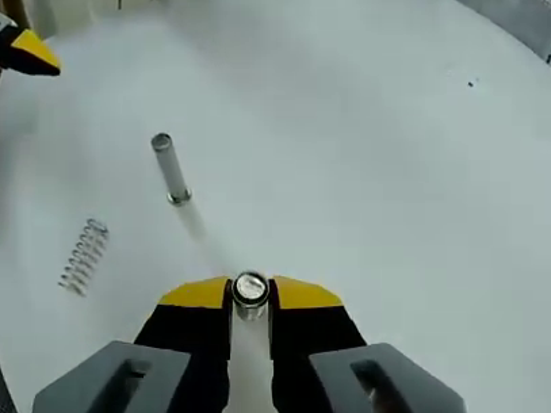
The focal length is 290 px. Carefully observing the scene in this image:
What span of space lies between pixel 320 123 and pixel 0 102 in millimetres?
409

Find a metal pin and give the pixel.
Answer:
[249, 287]

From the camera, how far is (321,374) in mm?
57

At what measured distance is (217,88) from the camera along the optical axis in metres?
0.262

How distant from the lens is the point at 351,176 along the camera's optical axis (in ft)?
0.713

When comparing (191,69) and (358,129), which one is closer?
(358,129)

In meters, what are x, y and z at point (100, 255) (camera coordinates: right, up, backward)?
(-0.114, -0.037, -0.165)

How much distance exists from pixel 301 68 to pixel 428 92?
16.1cm

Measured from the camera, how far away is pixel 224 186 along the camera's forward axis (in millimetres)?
204

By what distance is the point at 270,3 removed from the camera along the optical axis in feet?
1.320

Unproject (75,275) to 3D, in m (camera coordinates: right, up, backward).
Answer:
(-0.129, -0.053, -0.154)

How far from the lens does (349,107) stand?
0.262m

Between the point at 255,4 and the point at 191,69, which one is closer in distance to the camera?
the point at 191,69

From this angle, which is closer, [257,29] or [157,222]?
[157,222]

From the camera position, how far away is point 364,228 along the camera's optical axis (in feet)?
0.642

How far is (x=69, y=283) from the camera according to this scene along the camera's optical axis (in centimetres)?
15.0

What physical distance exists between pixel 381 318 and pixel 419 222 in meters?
0.080

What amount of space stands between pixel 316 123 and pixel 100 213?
19.2 centimetres
